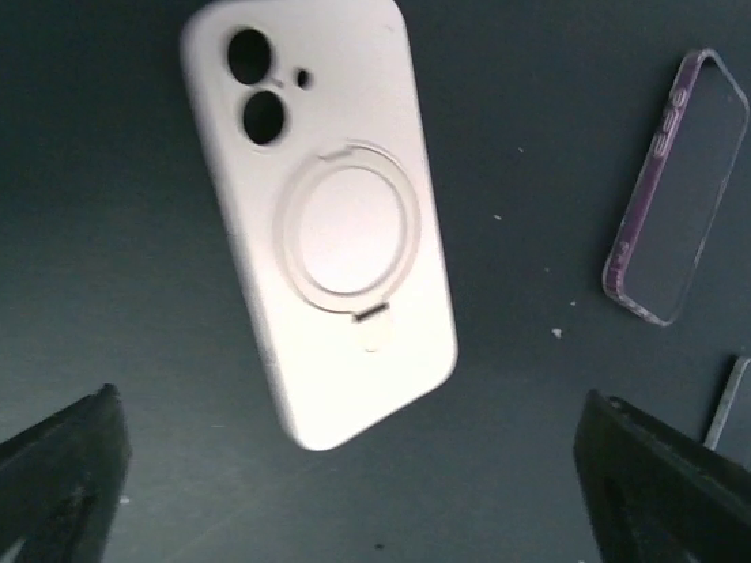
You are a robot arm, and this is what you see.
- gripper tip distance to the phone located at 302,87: 10.5cm
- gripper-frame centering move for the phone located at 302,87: 1.6cm left, then 4.3cm up
